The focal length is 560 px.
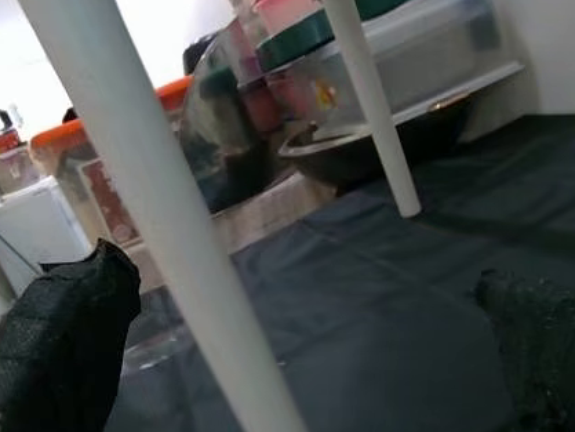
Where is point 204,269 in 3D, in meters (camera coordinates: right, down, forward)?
(-0.036, 0.023, 0.242)

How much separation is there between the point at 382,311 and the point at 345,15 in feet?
1.09

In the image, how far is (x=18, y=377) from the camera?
6.3 centimetres

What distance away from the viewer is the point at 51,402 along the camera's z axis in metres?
0.07

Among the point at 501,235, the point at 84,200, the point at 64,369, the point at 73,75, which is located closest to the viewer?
the point at 64,369

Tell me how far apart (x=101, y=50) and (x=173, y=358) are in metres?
0.41

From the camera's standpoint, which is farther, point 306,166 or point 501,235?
point 306,166

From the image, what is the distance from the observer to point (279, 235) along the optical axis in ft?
2.73

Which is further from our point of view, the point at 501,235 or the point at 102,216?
the point at 102,216

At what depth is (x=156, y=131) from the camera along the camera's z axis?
0.23 metres

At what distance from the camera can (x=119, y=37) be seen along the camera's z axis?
0.700 ft

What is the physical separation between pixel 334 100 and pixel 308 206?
31.5 centimetres

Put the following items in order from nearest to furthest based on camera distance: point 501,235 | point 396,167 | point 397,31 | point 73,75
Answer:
1. point 73,75
2. point 501,235
3. point 396,167
4. point 397,31

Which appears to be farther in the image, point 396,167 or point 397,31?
point 397,31

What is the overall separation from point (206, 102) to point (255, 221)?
10.59 inches

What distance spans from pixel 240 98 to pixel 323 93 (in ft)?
0.94

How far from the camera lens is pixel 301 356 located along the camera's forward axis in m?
0.47

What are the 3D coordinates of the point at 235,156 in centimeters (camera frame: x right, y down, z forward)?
(-11.2, -12.6, 119.2)

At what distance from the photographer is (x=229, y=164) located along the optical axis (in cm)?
118.1

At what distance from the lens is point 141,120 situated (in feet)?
0.72

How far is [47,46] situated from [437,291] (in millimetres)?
384

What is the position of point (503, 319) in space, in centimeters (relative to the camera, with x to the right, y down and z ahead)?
(3.6, 1.7, 9.5)

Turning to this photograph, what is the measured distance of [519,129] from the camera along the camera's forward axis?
2.967 feet
